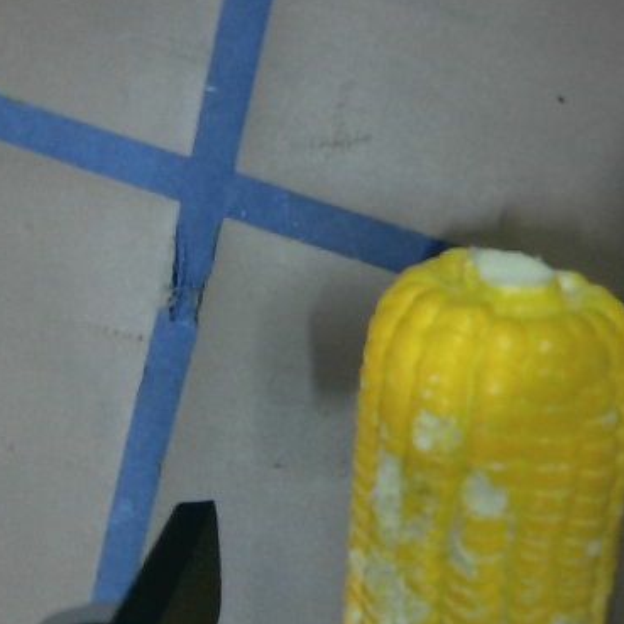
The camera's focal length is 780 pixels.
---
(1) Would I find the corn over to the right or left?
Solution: Right
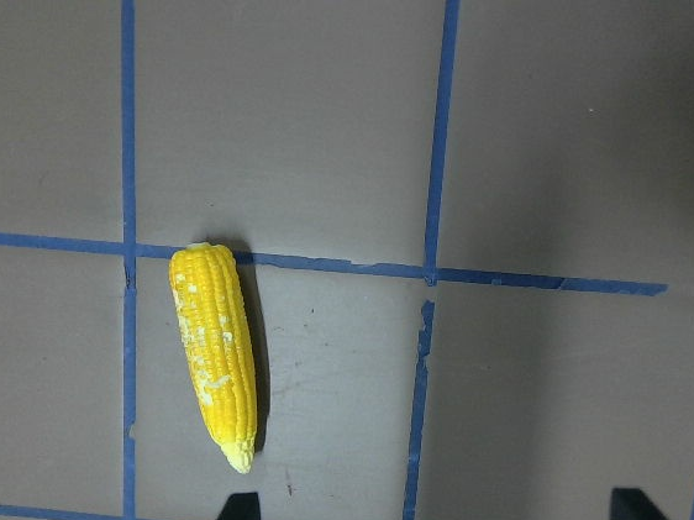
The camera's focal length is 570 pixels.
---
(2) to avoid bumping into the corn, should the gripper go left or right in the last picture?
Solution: Right
